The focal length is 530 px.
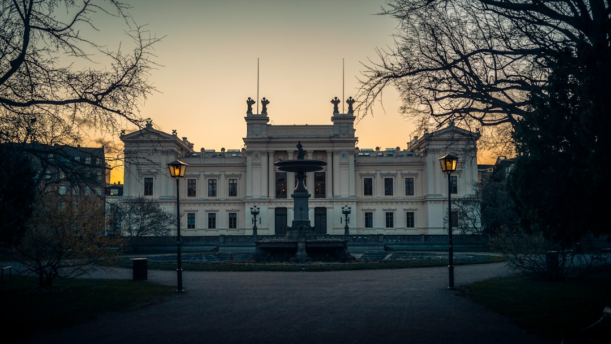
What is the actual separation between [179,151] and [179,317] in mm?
52796

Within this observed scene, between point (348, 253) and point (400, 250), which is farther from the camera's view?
point (400, 250)

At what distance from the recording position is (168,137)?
5738 cm

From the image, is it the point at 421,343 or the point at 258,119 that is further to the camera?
the point at 258,119

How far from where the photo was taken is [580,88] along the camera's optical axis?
9.23 meters

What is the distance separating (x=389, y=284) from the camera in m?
15.5

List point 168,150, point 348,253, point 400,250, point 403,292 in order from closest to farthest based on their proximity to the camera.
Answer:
1. point 403,292
2. point 348,253
3. point 400,250
4. point 168,150

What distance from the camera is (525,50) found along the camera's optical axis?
10.4 meters

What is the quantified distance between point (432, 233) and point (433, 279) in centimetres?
4230

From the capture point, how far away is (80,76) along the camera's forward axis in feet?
36.8

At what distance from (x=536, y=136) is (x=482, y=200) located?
108 feet

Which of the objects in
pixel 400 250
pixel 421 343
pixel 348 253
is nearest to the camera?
pixel 421 343

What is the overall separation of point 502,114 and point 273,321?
7725 mm

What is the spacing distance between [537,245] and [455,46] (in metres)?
7.08

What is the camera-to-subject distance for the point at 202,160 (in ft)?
198

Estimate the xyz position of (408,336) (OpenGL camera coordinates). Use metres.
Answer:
(1.59, -2.53, -8.16)

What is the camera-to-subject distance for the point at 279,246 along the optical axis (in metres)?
25.3

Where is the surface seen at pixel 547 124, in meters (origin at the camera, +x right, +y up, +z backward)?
(4.59, 0.91, -10.08)

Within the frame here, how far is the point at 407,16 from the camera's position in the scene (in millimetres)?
11234

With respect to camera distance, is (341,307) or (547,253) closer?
(341,307)

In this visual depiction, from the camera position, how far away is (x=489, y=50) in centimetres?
1066

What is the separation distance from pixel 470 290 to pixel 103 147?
9675 mm

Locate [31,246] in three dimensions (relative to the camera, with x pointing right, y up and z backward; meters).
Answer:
(-7.20, -1.97, -13.95)
